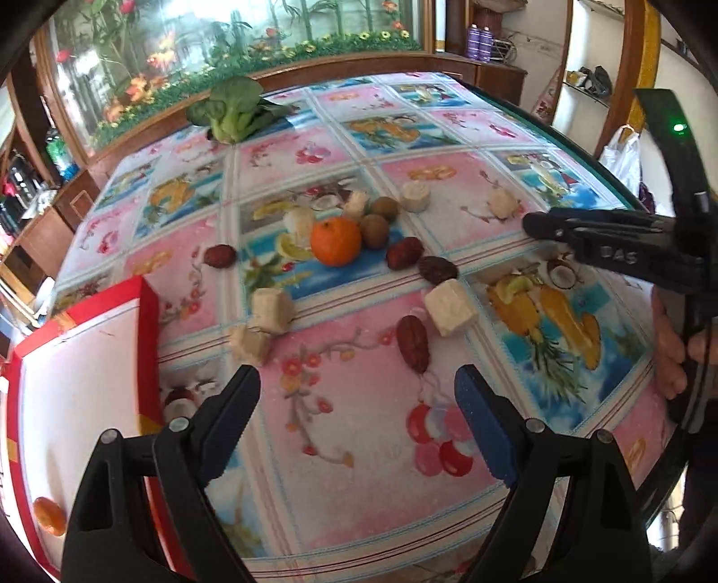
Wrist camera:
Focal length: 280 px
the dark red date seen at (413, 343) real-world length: 3.3 centimetres.
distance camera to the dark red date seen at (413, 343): 14.2 centimetres.
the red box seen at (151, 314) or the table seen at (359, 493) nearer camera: The table.
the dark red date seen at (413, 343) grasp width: 1.6 centimetres.
